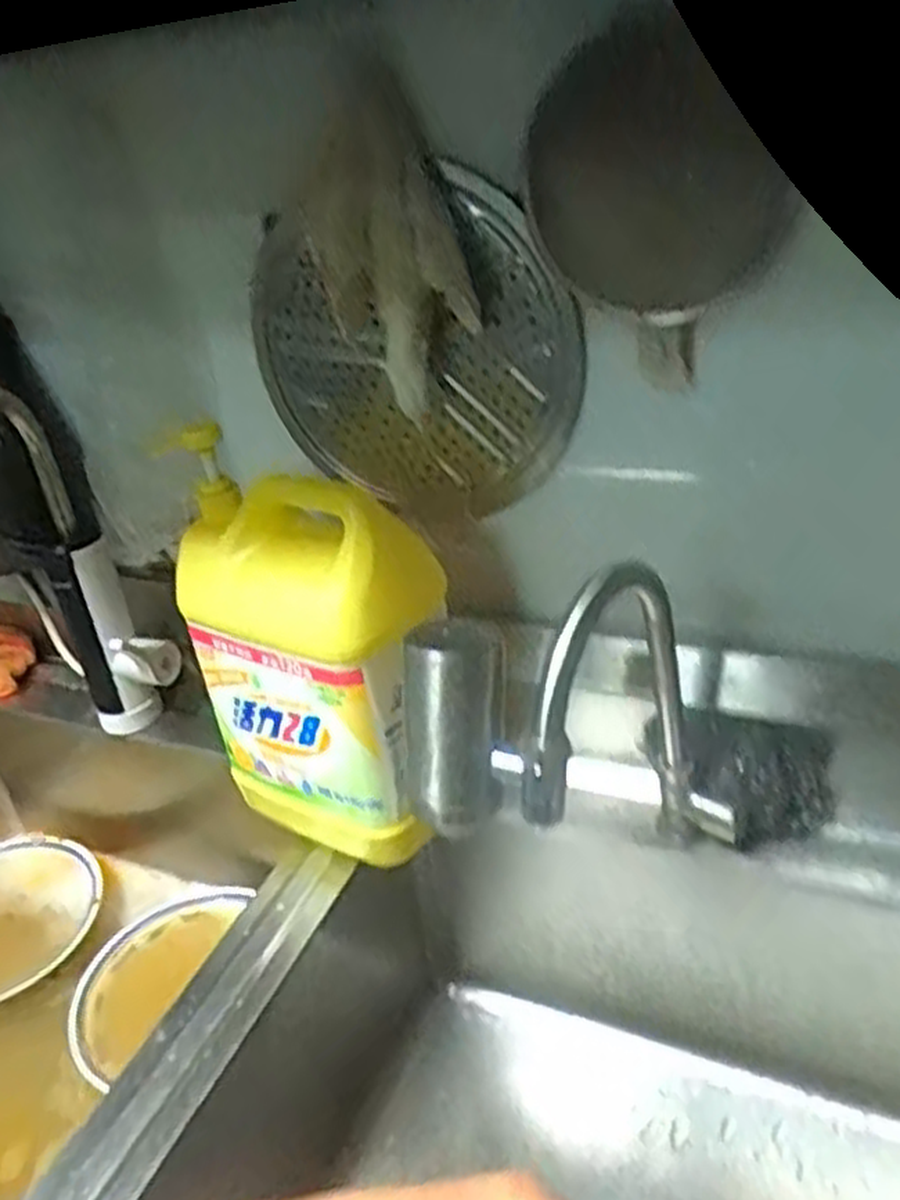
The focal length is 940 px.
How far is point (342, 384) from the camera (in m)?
0.674
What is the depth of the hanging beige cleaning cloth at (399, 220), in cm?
63.3
